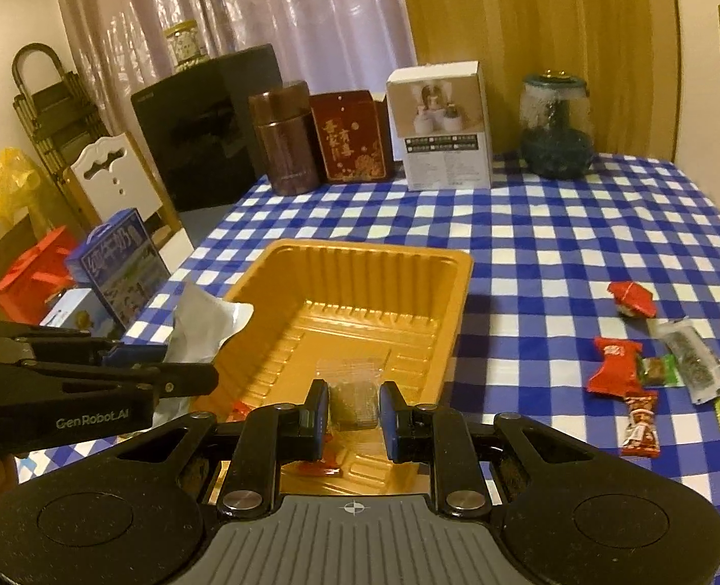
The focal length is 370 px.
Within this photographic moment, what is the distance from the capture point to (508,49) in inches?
20.06

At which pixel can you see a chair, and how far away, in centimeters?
[114, 191], 119.7 centimeters

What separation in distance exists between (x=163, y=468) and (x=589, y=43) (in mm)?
743

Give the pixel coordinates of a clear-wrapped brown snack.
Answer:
(351, 395)

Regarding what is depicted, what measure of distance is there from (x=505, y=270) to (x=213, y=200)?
0.812 m

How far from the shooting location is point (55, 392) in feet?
0.330

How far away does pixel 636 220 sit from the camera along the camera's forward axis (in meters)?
0.409

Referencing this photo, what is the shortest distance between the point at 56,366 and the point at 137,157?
1534 millimetres

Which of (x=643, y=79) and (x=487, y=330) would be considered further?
(x=643, y=79)

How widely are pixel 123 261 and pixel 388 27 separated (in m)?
1.207

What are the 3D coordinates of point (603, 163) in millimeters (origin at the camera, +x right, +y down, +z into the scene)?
(436, -232, 552)

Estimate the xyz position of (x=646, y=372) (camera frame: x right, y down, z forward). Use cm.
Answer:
(23.5, 6.4, 24.1)

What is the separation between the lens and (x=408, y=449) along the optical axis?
0.302 ft

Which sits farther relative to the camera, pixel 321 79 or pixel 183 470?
pixel 321 79

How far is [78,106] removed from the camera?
61.93 inches

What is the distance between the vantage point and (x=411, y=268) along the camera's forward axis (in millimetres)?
356

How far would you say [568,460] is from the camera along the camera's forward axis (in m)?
0.069

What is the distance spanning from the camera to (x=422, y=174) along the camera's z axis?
22.35 inches

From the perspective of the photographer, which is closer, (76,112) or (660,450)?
(660,450)
